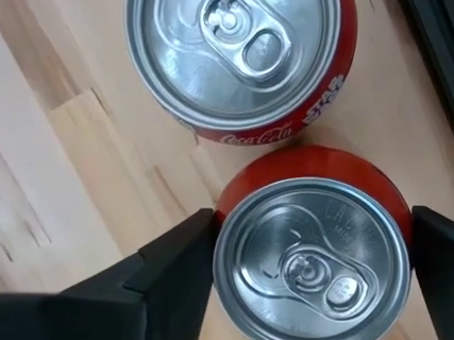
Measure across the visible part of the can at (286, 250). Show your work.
Actual size ≈ 4.6 cm
Edges: (216, 250), (406, 250)
Apparent size = 406 - 216 = 190 px
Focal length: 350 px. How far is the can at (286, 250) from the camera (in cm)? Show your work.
Distance from the camera = focal length * actual size / apparent size = 350 * 4.6 / 190 = 8.5 cm
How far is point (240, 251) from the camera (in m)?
0.086
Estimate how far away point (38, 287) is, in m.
0.236
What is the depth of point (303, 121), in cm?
9.1
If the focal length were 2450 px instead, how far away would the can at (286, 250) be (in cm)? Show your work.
Distance from the camera = focal length * actual size / apparent size = 2450 * 4.6 / 190 = 59.3 cm
